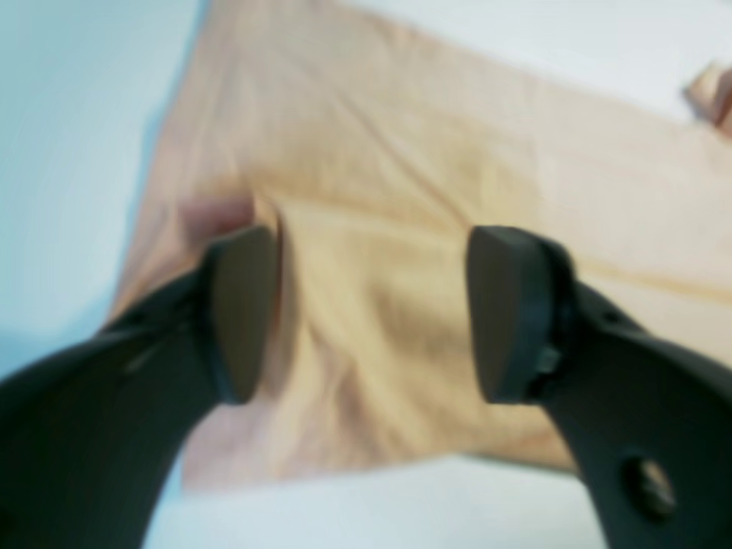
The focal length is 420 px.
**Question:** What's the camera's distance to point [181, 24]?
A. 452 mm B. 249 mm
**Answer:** B

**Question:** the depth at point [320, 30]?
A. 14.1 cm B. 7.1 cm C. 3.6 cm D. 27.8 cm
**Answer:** D

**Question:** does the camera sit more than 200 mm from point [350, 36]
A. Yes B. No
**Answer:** A

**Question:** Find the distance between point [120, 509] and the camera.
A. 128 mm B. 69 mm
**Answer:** B

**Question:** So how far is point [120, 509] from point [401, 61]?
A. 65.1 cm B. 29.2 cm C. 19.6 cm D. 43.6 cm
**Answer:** B

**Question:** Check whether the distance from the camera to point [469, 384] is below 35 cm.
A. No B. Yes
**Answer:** B

